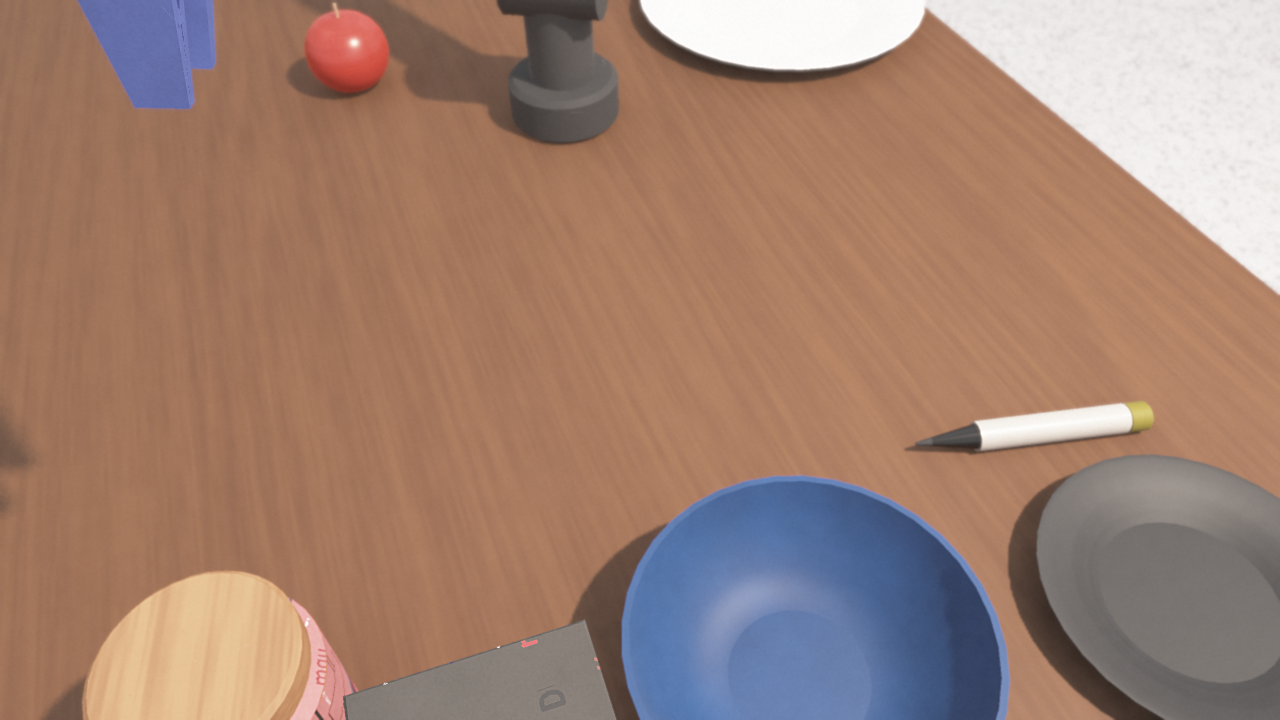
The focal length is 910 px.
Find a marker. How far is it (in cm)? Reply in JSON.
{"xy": [1047, 427], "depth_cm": 47.0}
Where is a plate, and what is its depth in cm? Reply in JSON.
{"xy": [1169, 583], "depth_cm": 42.3}
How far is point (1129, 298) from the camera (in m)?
0.551
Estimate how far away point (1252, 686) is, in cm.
38.9
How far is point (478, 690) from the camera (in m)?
0.224
